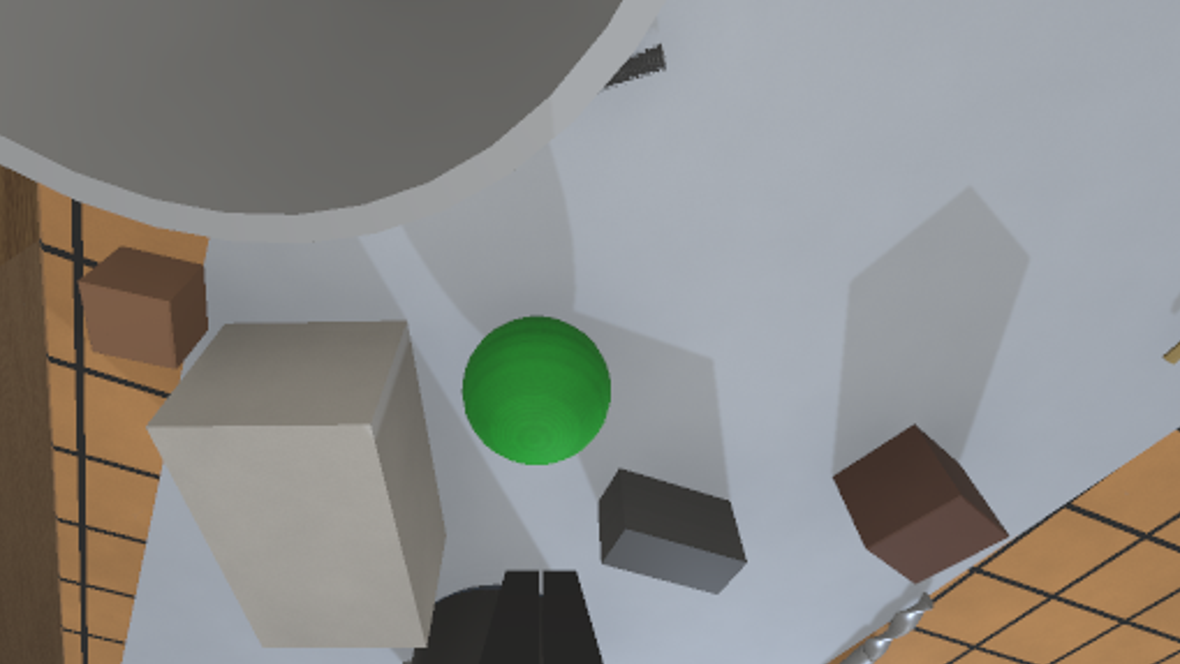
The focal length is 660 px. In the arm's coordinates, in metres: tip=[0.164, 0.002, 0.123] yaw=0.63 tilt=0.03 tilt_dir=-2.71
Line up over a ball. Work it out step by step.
Ball: at (535, 389)
Spot straight below the gripper: (544, 453)
Error right in the picture ~ -0.002 m
Error up in the picture ~ 0.019 m
Picture right, in the arm's axes = (cos(yaw), sin(yaw)) = (cos(0.63), sin(0.63)) = (0.808, 0.589)
Picture up, in the arm's axes = (-sin(yaw), cos(yaw)) = (-0.589, 0.808)
Move = error right * picture right + error up * picture up = -0.002 * (0.808, 0.589) + 0.019 * (-0.589, 0.808) = (-0.013, 0.014) m
Target = tip + move = (0.164, 0.002) + (-0.013, 0.014) = (0.151, 0.016) m
Length of the move = sqrt((-0.013)**2 + 0.014**2) = 0.019 m
Lined up before moving (within 0.02 m)? 0.019 < 0.02, so yes
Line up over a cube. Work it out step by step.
Cube: at (144, 306)
Spot straight below the gripper: (544, 453)
Error right in the picture ~ -0.106 m
Error up in the picture ~ 0.033 m
Picture right, in the arm's axes = (cos(yaw), sin(yaw)) = (cos(0.63), sin(0.63)) = (0.808, 0.589)
Picture up, in the arm's axes = (-sin(yaw), cos(yaw)) = (-0.589, 0.808)
Move = error right * picture right + error up * picture up = -0.106 * (0.808, 0.589) + 0.033 * (-0.589, 0.808) = (-0.105, -0.036) m
Target = tip + move = (0.164, 0.002) + (-0.105, -0.036) = (0.059, -0.034) m
Length of the move = sqrt((-0.105)**2 + (-0.036)**2) = 0.111 m
Lined up before moving (within 0.02 m)? 0.111 >= 0.02, so no
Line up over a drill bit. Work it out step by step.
Drill bit: at (875, 646)
Spot straight below the gripper: (544, 453)
Error right in the picture ~ 0.147 m
Error up in the picture ~ -0.147 m
Picture right, in the arm's axes = (cos(yaw), sin(yaw)) = (cos(0.63), sin(0.63)) = (0.808, 0.589)
Picture up, in the arm's axes = (-sin(yaw), cos(yaw)) = (-0.589, 0.808)
Move = error right * picture right + error up * picture up = 0.147 * (0.808, 0.589) + (-0.147) * (-0.589, 0.808) = (0.205, -0.032) m
Target = tip + move = (0.164, 0.002) + (0.205, -0.032) = (0.369, -0.030) m
Length of the move = sqrt(0.205**2 + (-0.032)**2) = 0.207 m
Lined up before moving (within 0.02 m)? 0.207 >= 0.02, so no
